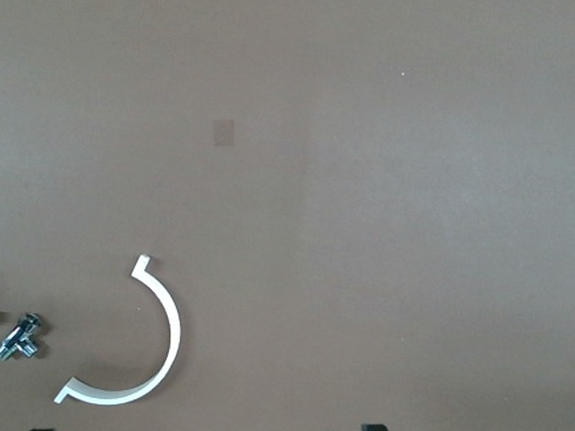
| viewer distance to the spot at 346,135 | 23.7 inches. |
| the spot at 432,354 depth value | 23.8 inches. |
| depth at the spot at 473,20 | 24.2 inches. |
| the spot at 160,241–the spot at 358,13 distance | 13.6 inches. |
